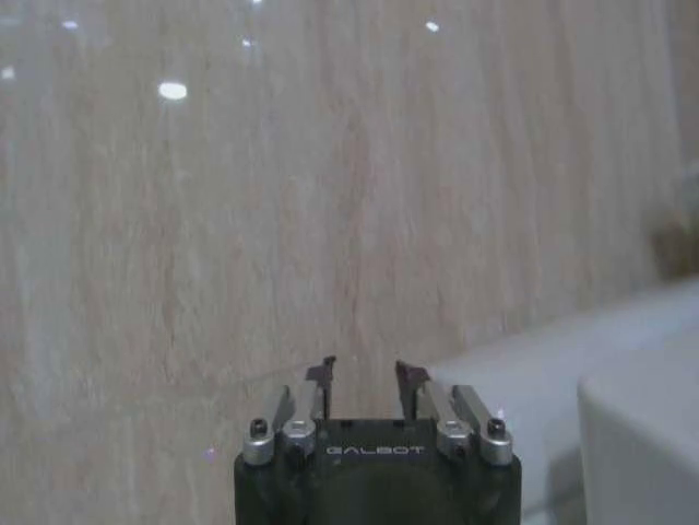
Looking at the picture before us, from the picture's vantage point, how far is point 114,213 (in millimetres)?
428

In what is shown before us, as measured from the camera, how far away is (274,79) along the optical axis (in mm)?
480

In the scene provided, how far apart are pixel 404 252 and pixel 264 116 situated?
0.24m

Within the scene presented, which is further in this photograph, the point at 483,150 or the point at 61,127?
the point at 483,150

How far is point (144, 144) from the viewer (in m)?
0.44

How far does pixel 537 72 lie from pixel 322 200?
0.39 m

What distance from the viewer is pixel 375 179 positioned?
51.2cm

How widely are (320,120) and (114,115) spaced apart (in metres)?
0.26

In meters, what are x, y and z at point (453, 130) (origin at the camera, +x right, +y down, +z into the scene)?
(0.158, -0.161, 0.538)

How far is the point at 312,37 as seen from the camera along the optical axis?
48.6 centimetres

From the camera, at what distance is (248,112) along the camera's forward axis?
1.555ft

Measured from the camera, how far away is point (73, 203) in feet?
1.38

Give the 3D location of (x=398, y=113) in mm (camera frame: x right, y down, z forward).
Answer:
(69, -172, 513)

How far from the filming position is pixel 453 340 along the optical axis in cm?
49.3

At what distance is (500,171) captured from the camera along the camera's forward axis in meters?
0.56

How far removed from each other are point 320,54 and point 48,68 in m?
0.32

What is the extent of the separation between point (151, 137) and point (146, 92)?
0.04 metres

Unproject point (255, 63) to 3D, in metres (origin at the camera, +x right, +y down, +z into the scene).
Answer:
(-0.127, -0.209, 0.473)

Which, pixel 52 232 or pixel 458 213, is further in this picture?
pixel 458 213

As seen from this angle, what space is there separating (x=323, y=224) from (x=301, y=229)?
0.03 m
